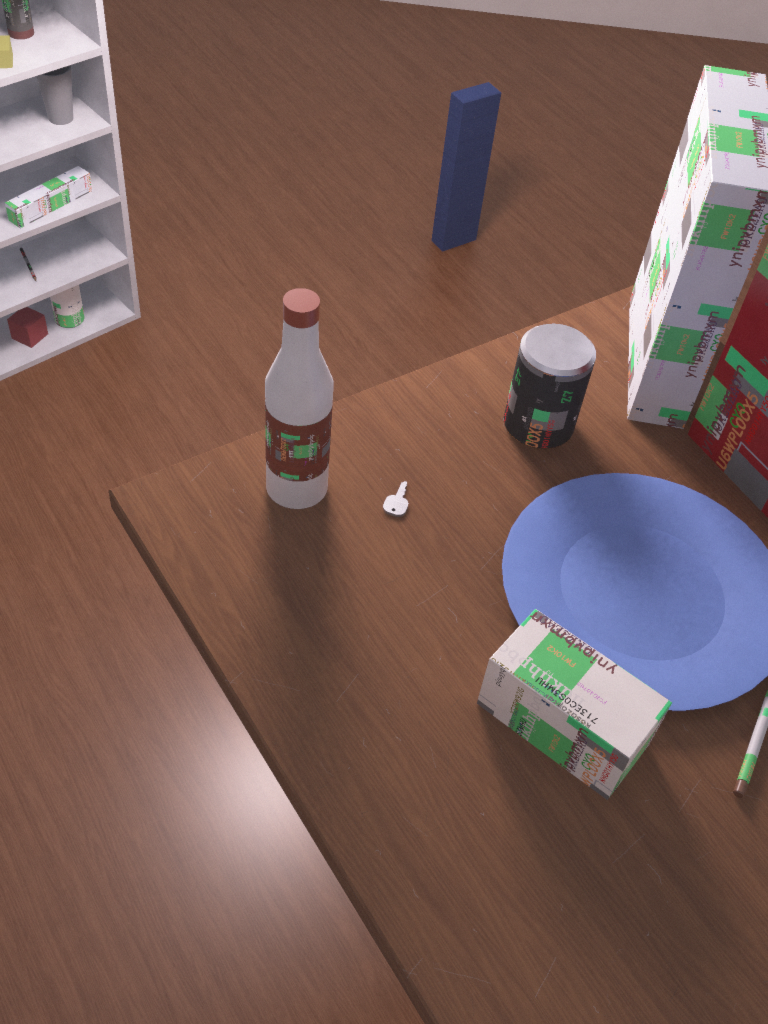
Prompt: How far is the plate at pixel (x=647, y=582) from me, looking through this camera? Round it.
Response: 40 inches.

Prompt: How far away does the can at pixel (x=548, y=385) sit from the point where this was shot? Round it.
Response: 42 inches.

Prompt: If I'm looking through this camera, how far away is the surface at (x=626, y=561)? Round it.
Response: 41 inches.

